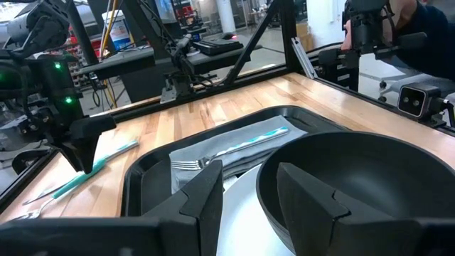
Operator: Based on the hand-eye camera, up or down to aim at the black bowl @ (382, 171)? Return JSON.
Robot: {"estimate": "down"}
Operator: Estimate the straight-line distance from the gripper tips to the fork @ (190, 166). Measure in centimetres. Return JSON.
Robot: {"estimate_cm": 28.6}
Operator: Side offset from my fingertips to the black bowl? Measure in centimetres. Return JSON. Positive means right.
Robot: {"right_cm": 14.4}
